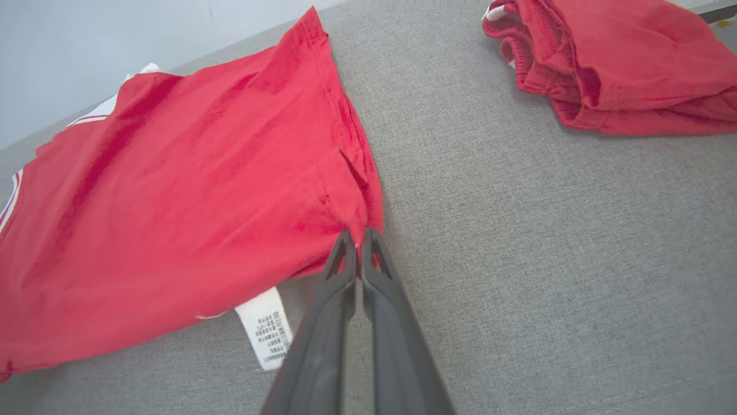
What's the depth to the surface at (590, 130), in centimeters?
around 18.8 cm

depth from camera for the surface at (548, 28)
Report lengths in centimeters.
around 18.6 cm

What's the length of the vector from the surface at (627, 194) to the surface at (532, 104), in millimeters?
around 89 mm

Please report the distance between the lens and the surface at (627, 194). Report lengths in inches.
around 6.6 in

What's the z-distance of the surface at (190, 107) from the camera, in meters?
around 0.287 m

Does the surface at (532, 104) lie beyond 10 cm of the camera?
yes

